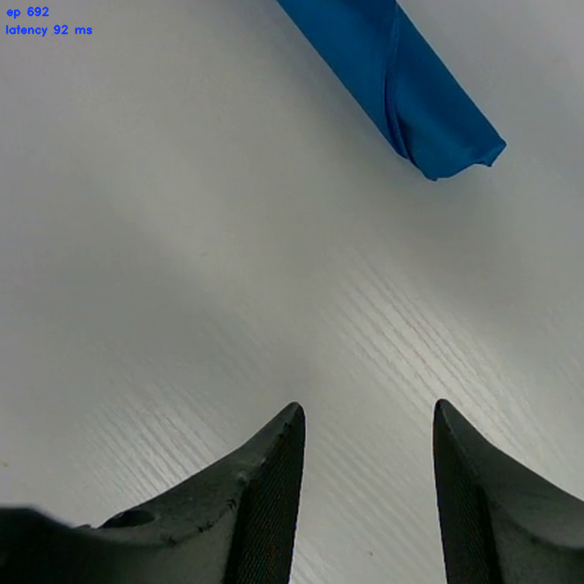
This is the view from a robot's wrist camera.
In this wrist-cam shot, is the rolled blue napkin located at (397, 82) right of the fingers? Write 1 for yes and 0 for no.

1

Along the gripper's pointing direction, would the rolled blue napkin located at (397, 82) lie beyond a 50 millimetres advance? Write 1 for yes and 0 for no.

1

